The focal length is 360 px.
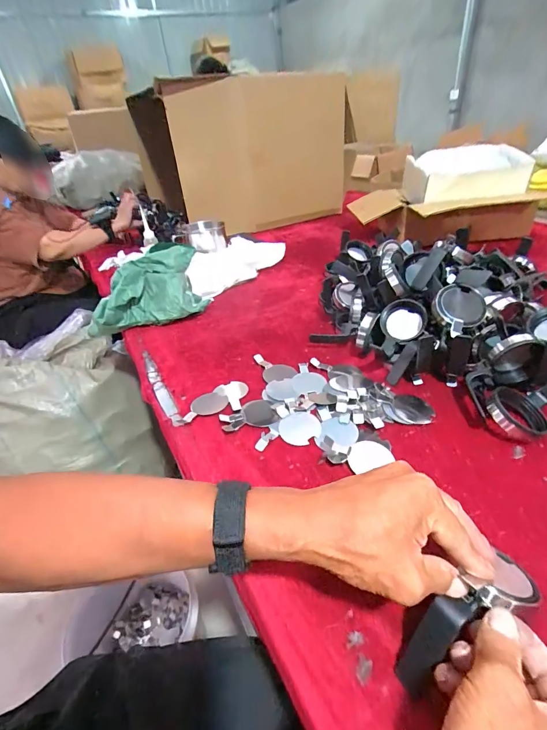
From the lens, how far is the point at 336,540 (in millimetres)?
249

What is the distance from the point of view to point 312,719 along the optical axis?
0.864ft

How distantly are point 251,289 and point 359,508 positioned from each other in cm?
76.2

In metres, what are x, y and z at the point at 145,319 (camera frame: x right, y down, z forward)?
(-0.282, -0.100, 0.794)

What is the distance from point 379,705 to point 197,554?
171mm

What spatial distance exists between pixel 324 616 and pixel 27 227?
1416mm

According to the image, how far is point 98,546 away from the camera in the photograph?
0.256 meters

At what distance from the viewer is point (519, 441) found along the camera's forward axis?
43.7 cm

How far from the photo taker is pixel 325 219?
1.460m

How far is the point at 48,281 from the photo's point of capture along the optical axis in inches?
52.45

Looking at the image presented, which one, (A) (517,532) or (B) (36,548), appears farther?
(A) (517,532)

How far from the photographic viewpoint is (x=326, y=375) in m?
0.591

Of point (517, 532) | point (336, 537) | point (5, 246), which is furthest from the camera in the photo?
point (5, 246)

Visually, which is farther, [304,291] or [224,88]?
[224,88]

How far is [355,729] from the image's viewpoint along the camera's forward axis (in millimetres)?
253

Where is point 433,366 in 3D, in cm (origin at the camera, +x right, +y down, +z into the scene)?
(24.2, 0.2, 54.5)

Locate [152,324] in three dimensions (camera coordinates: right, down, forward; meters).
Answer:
(-0.269, -0.089, 0.797)

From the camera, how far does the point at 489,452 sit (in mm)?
439

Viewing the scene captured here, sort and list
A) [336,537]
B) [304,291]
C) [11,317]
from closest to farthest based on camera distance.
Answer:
[336,537] → [304,291] → [11,317]

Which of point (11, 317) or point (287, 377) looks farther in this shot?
point (11, 317)

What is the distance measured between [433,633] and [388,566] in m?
0.107

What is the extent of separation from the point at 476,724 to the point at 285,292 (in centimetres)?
84.1

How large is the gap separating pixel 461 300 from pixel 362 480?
38.2 cm
